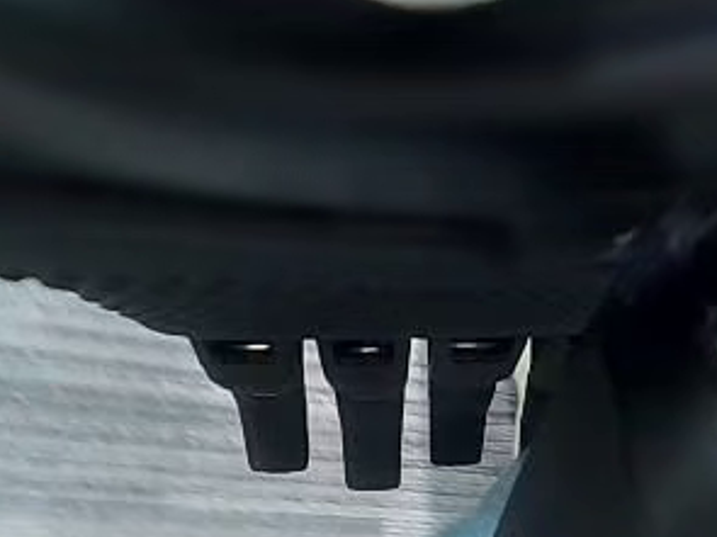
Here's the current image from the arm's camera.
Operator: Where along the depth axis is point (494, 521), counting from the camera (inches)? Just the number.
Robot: 4.7
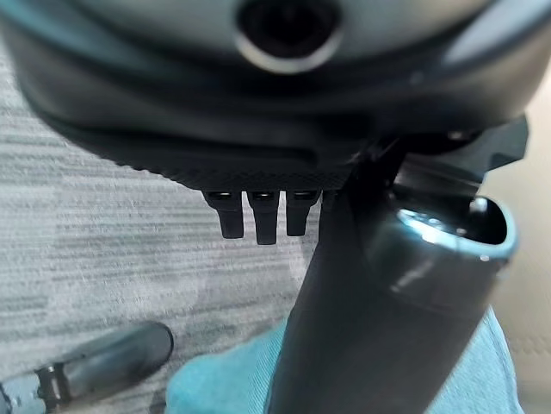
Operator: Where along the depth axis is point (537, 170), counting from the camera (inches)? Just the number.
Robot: 7.5
